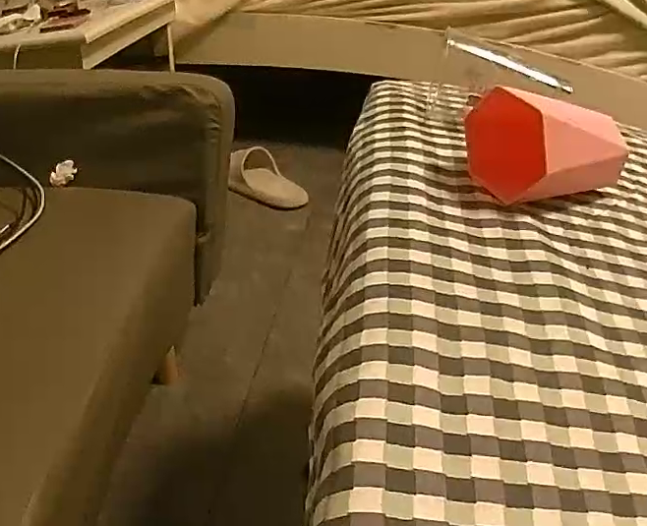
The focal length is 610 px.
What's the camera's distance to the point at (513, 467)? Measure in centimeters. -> Measured from the camera, the point at (513, 467) is 18.8 cm away.
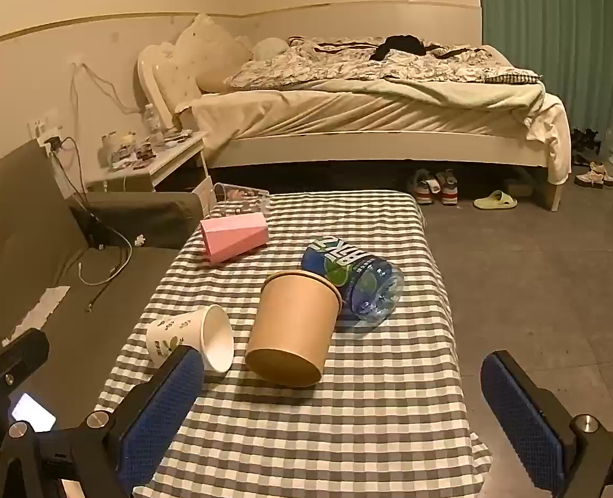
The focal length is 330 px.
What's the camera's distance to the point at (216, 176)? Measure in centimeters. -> Measured from the camera, the point at (216, 176) is 180.2 cm away.
